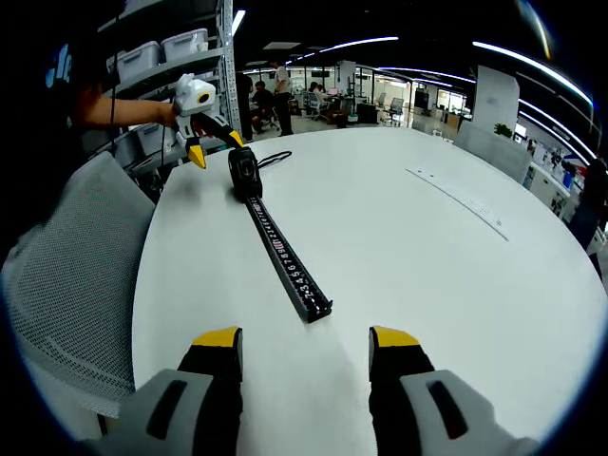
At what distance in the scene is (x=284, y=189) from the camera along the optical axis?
0.361 m

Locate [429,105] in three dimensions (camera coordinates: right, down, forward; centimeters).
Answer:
(387.8, -410.2, 451.6)

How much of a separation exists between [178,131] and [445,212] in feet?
1.701

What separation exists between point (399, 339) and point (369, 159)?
1.562ft

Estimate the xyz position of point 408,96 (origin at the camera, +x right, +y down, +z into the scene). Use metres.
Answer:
(3.188, -4.366, 4.614)

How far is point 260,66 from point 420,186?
22.002 ft

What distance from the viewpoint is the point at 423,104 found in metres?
4.543

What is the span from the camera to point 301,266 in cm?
20.9

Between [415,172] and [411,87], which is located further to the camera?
[411,87]

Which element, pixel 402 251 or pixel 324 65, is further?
pixel 324 65

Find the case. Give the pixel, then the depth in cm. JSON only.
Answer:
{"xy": [244, 171], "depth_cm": 30.5}

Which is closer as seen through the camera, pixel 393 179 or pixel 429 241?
pixel 429 241

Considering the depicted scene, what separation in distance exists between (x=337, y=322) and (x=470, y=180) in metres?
0.539

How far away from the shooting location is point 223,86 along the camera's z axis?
3.663 ft

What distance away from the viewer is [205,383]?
5.1cm

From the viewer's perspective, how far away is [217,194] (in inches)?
14.50

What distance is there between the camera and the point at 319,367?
140mm

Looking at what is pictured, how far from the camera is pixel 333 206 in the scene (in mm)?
312

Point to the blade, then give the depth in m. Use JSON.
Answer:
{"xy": [284, 256], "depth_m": 0.223}
